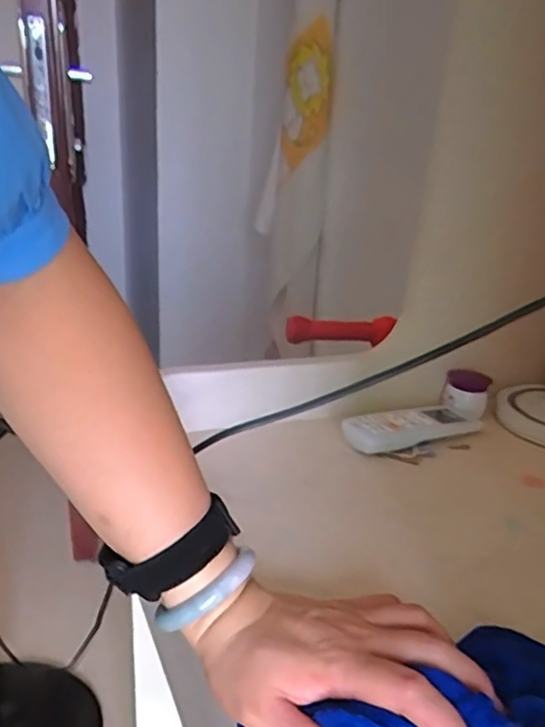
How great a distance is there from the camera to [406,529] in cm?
48.7

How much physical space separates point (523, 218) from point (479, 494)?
608 mm

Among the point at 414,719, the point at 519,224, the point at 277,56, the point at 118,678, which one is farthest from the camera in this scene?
the point at 277,56

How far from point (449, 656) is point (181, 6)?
1630 millimetres

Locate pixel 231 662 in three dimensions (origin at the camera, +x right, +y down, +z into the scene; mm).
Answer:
(-21, 150, 294)

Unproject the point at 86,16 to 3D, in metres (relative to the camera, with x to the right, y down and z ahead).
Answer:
(-0.491, -0.894, 1.786)

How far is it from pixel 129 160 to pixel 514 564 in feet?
5.04

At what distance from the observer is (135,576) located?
0.32 meters

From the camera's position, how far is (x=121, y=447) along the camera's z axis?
300 mm

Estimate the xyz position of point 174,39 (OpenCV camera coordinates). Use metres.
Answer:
(-0.232, -0.748, 1.596)

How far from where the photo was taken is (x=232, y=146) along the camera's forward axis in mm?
1487

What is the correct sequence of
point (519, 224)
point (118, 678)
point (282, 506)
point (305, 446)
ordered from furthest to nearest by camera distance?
point (118, 678) → point (519, 224) → point (305, 446) → point (282, 506)

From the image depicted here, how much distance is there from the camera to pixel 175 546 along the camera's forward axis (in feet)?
1.03

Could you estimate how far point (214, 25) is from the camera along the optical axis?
154.2 centimetres

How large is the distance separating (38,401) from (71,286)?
0.06 m

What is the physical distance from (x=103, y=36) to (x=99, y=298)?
170.2 cm

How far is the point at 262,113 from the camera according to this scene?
4.589ft

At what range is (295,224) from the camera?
1332 millimetres

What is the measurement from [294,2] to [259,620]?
1.29m

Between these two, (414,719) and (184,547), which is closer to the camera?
(414,719)

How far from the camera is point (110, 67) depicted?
175.2cm

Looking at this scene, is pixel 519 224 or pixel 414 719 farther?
pixel 519 224
